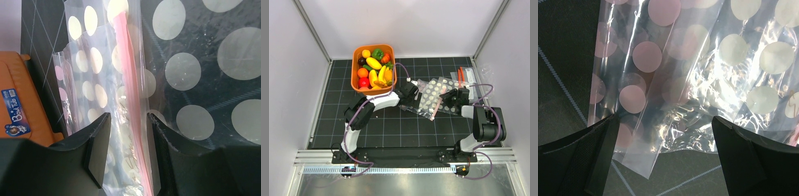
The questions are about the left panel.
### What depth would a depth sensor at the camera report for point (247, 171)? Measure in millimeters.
Roughly 31 mm.

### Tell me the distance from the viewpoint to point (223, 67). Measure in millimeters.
I'd estimate 99 mm.

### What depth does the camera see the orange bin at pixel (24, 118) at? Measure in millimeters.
Depth: 364 mm.

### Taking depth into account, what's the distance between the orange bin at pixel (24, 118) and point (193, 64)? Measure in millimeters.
The distance is about 389 mm.

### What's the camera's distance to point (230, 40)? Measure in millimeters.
Depth: 92 mm.

